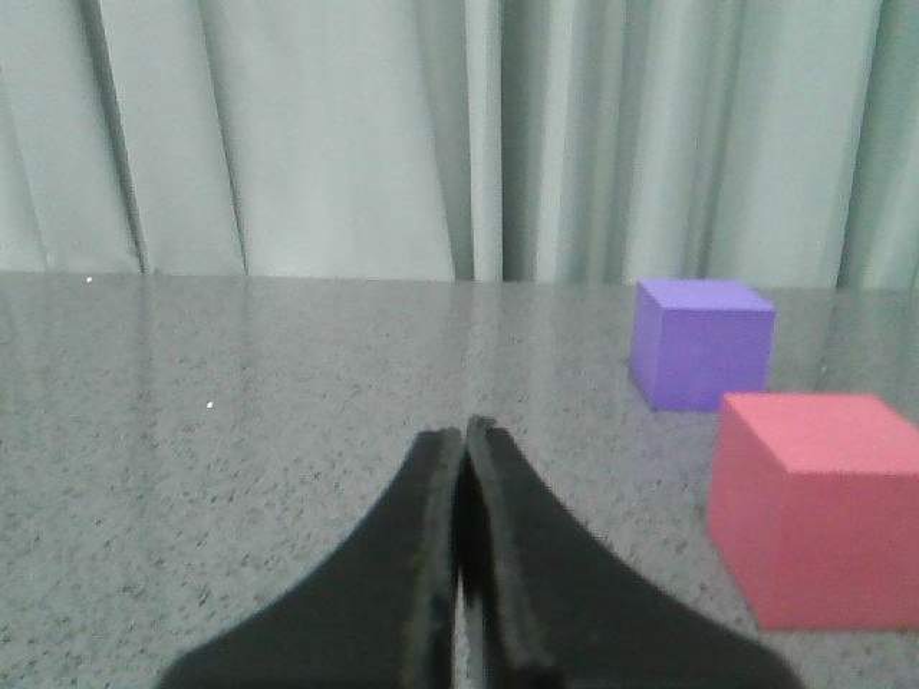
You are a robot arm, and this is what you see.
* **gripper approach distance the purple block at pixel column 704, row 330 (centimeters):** 25.8
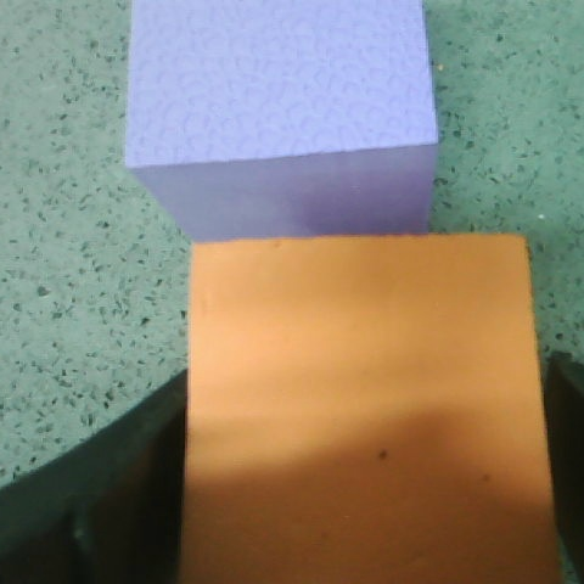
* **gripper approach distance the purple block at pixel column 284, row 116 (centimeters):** 2.0
